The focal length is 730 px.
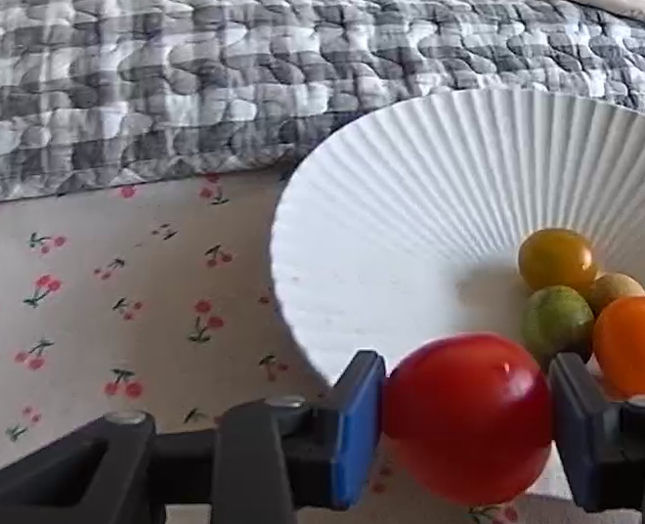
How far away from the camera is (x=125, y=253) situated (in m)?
0.314

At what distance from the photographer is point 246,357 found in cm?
27.1

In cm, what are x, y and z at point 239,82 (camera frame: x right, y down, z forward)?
(-4.1, -8.5, 34.2)

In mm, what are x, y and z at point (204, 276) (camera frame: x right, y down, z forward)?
(-49, 6, 300)

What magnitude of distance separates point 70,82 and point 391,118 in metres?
0.158

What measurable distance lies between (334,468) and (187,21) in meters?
0.300

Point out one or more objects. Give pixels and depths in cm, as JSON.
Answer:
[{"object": "orange tomato", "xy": [639, 346], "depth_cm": 22.5}, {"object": "grey checked blanket", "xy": [86, 28], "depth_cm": 34.6}, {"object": "red tomato", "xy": [467, 417], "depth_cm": 13.0}, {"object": "white ribbed bowl", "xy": [438, 166], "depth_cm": 31.3}]

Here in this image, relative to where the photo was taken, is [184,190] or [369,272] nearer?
[369,272]

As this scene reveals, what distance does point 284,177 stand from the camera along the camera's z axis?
1.136 feet

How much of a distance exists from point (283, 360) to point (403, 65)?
0.560 ft

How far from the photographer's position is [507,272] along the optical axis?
29.5 centimetres

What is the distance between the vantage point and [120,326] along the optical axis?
281mm

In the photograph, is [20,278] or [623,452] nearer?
[623,452]

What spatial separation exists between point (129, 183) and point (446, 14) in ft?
0.622

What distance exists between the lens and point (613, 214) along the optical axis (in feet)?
0.998

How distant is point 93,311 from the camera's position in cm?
28.9

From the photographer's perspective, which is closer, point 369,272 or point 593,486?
point 593,486

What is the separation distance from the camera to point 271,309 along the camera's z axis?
28.7cm
